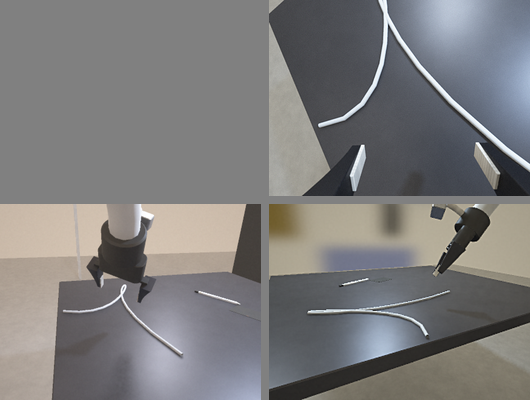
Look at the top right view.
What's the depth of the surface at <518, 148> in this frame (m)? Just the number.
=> 0.184
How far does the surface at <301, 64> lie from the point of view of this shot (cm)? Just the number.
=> 30.3
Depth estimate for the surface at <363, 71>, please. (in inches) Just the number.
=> 10.3
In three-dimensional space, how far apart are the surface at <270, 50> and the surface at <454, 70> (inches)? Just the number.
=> 62.7
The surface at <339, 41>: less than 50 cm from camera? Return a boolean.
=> True
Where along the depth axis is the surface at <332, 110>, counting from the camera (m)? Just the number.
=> 0.263
